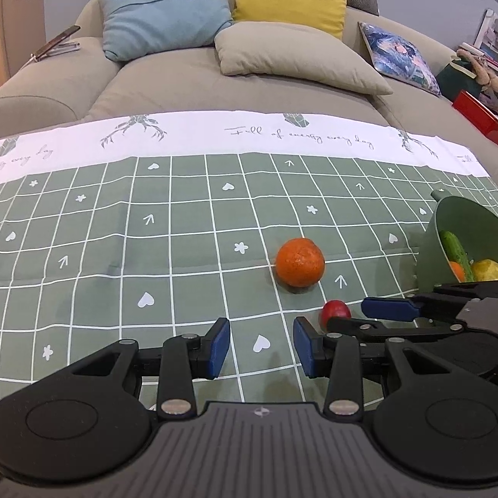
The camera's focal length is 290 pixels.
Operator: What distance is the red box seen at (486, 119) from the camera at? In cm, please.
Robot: 75.4
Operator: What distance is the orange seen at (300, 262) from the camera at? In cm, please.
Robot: 24.8
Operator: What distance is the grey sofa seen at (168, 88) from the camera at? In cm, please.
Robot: 52.2
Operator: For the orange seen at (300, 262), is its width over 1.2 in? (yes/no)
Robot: Yes.
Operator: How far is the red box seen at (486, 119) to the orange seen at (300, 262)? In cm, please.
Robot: 111.5
